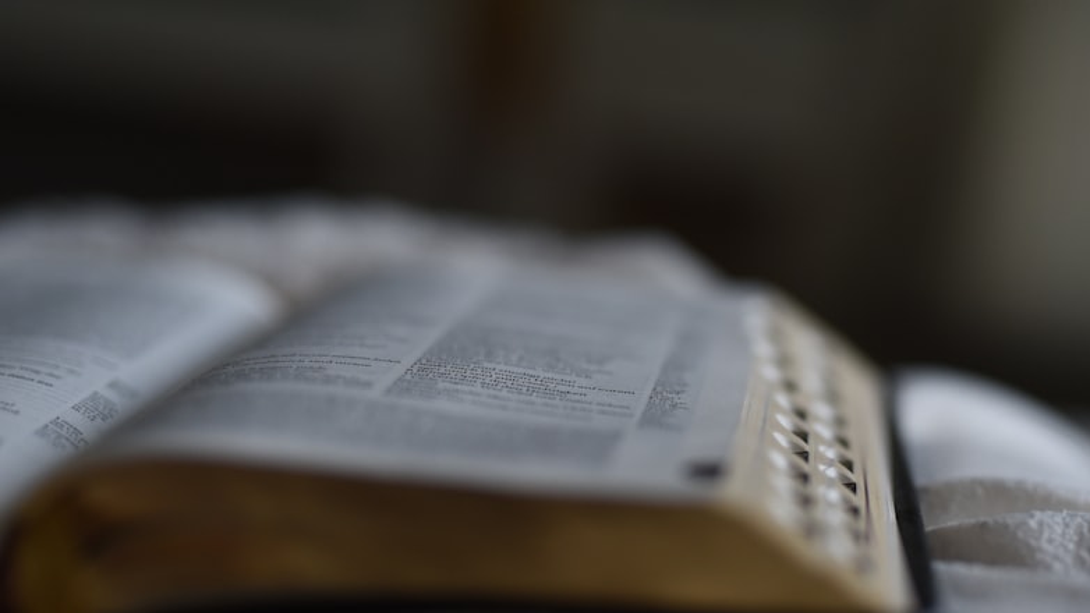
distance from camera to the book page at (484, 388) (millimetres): 368
